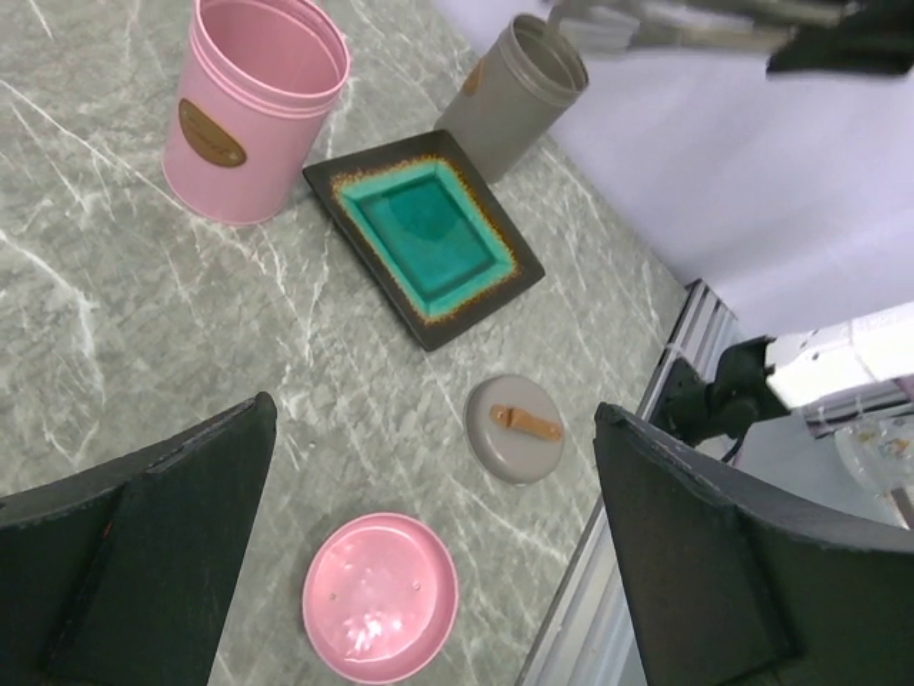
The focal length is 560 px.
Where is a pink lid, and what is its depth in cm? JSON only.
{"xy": [379, 599], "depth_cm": 41.1}
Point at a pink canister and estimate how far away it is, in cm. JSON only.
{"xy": [300, 67], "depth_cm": 43.9}
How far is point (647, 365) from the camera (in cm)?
72.6
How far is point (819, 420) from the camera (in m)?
0.887
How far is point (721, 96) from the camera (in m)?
0.719
